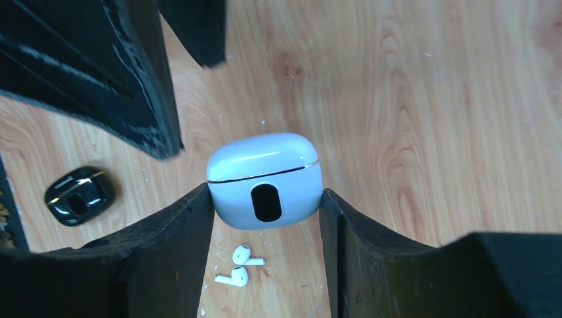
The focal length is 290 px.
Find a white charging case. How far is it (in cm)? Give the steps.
Location: (264, 173)
Edges: (211, 192), (320, 170)
Apparent size = √((320 − 211)² + (192 − 170)²) = 111 px
True size ≈ 5.1 cm
Depth = focal length × true size ÷ apparent size = 290 × 5.1 ÷ 111 = 13.3 cm
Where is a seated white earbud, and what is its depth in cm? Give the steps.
Location: (236, 281)
Edges: (216, 276), (248, 276)
Apparent size = 248 − 216 = 32 px
True size ≈ 3.1 cm
Depth = focal length × true size ÷ apparent size = 290 × 3.1 ÷ 32 = 28.1 cm
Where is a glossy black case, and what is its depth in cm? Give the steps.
Location: (81, 195)
Edges: (66, 174), (93, 217)
Apparent size = √((93 − 66)² + (217 − 174)²) = 51 px
True size ≈ 4.3 cm
Depth = focal length × true size ÷ apparent size = 290 × 4.3 ÷ 51 = 24.5 cm
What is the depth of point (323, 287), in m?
0.285
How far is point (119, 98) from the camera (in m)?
0.088
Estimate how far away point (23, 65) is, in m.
0.081
